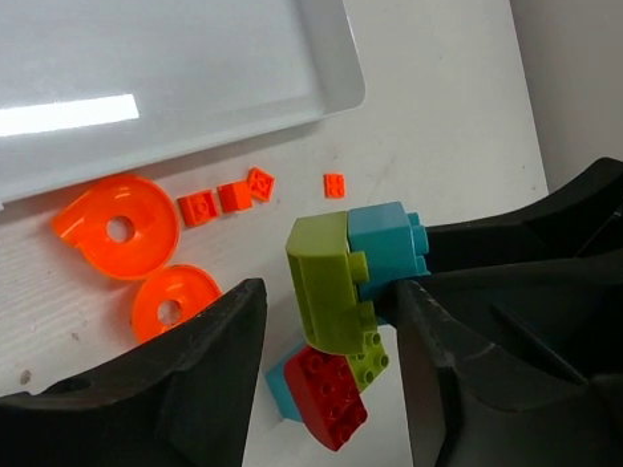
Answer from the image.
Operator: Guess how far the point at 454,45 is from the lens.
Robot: The point at 454,45 sits about 483 mm away.
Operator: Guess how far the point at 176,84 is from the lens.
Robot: The point at 176,84 sits about 280 mm away.
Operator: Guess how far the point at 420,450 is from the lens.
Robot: The point at 420,450 sits about 112 mm away.
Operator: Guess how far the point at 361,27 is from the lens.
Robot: The point at 361,27 sits about 389 mm away.
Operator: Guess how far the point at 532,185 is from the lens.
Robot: The point at 532,185 sits about 583 mm away.
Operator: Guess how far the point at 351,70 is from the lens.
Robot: The point at 351,70 sits about 334 mm away.
